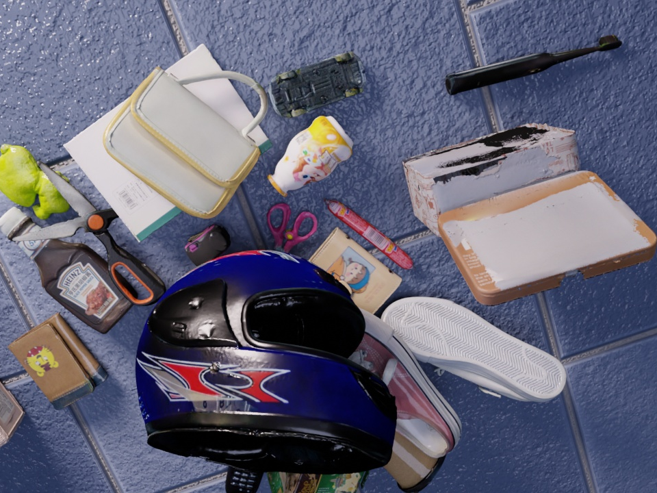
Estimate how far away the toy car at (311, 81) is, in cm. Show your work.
Edges: (271, 100), (362, 70)
Real size across the view: about 11.7 cm
Size in pixels = sqrt((362 - 271)^2 + (100 - 70)^2) = 96 px
Focal length: about 630 px
Distance = focal length * real size / size in pixels = 630 * 11.7 / 96 = 76.8 cm
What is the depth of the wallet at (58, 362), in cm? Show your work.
Edges: (33, 327), (85, 395)
Real size across the view: about 11.7 cm
Size in pixels = sqrt((85 - 33)^2 + (395 - 327)^2) = 86 px
Distance = focal length * real size / size in pixels = 630 * 11.7 / 86 = 85.7 cm
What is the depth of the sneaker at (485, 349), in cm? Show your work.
Edges: (384, 309), (563, 389)
Real size across the view: about 26.4 cm
Size in pixels = sqrt((563 - 384)^2 + (389 - 309)^2) = 196 px
Distance = focal length * real size / size in pixels = 630 * 26.4 / 196 = 84.9 cm
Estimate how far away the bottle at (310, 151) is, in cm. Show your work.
Edges: (273, 187), (343, 129)
Real size across the view: about 11.2 cm
Size in pixels = sqrt((343 - 273)^2 + (187 - 129)^2) = 91 px
Distance = focal length * real size / size in pixels = 630 * 11.2 / 91 = 77.5 cm
